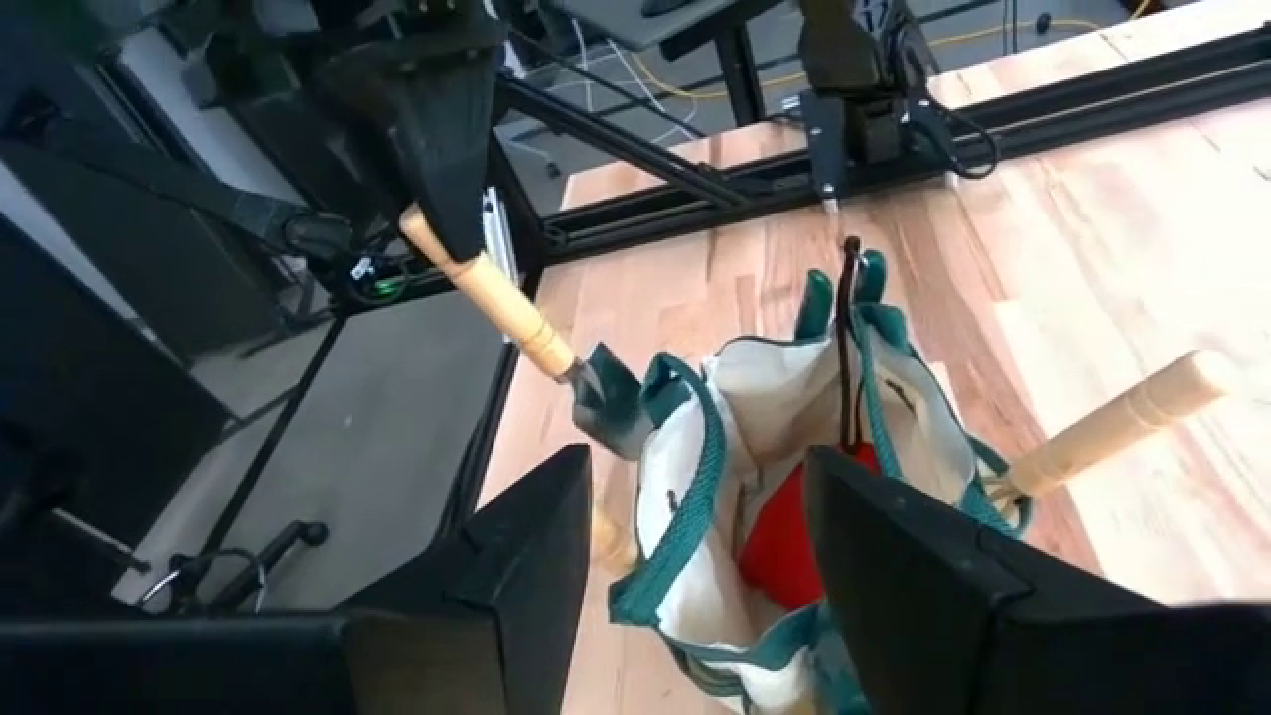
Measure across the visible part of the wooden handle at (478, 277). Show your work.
Real size ≈ 9.0 cm
Endpoints: (409, 208), (569, 368)
Size in the image = sqrt((569 - 409)^2 + (368 - 208)^2) = 226 px
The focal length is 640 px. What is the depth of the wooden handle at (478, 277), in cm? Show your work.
Depth = focal length * real size / size in the image = 640 * 9.0 / 226 = 25.5 cm
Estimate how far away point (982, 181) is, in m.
0.565
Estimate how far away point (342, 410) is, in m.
2.114
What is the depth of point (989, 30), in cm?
228.9
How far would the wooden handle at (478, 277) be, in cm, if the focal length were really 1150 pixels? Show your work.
Depth = focal length * real size / size in the image = 1150 * 9.0 / 226 = 45.8 cm
